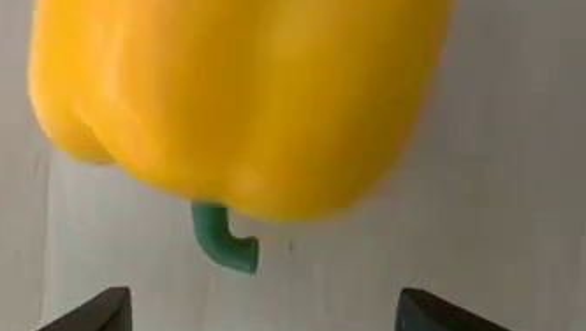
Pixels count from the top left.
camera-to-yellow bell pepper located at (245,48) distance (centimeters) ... 7.8
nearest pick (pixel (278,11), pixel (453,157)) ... pixel (278,11)
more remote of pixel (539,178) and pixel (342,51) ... pixel (539,178)
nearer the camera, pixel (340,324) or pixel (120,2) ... pixel (120,2)
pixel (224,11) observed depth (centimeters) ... 7.6
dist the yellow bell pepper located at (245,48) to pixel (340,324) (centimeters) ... 9.4
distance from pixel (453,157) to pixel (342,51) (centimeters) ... 8.1
